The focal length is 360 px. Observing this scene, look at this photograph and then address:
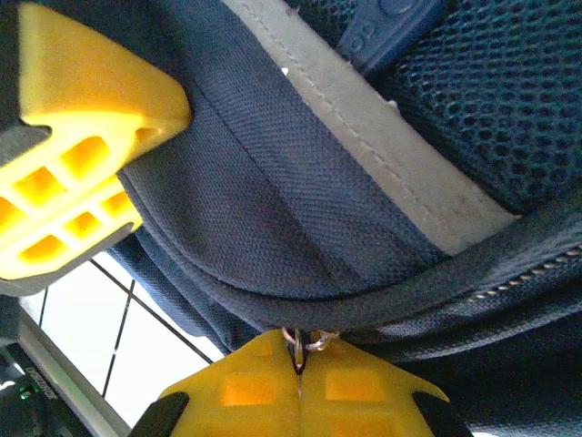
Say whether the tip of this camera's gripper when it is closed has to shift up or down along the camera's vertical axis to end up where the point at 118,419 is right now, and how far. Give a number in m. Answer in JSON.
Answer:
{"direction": "down", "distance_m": 0.119}

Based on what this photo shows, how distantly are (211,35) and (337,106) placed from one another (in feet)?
0.14

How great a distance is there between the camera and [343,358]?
0.08 metres

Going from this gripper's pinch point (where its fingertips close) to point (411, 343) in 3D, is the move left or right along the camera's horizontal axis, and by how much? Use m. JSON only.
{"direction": "right", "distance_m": 0.026}

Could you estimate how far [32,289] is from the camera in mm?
104

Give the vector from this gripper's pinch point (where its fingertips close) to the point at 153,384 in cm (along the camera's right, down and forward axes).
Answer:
(-10.0, 8.1, 16.1)

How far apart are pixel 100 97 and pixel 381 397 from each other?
0.08m

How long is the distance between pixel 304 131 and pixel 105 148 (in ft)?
0.15

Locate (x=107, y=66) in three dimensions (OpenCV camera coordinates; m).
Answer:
(-0.043, -0.037, 0.084)

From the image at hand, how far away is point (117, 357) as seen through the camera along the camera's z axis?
27.3 cm

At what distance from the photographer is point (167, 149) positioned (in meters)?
0.10

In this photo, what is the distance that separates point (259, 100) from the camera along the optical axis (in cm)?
8.3

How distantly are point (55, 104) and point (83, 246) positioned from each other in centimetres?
4.5

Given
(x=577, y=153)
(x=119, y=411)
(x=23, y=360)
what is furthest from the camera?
(x=23, y=360)

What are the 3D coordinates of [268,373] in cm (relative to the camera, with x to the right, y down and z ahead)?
(-0.4, 3.0, 7.1)

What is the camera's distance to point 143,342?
0.26 meters

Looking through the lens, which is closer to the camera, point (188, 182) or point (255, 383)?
point (255, 383)

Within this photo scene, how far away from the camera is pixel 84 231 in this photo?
9.9 cm

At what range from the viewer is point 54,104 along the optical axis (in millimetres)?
70

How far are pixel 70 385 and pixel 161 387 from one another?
11.8 cm

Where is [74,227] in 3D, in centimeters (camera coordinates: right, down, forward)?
(-5.9, 0.1, 9.7)

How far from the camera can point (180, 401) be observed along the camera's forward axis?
0.200 feet

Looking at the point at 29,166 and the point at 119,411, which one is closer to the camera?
the point at 29,166

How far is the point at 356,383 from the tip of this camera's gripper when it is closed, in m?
0.03

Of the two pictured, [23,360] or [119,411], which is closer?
[119,411]

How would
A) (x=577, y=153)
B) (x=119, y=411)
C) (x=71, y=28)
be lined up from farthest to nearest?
1. (x=119, y=411)
2. (x=71, y=28)
3. (x=577, y=153)
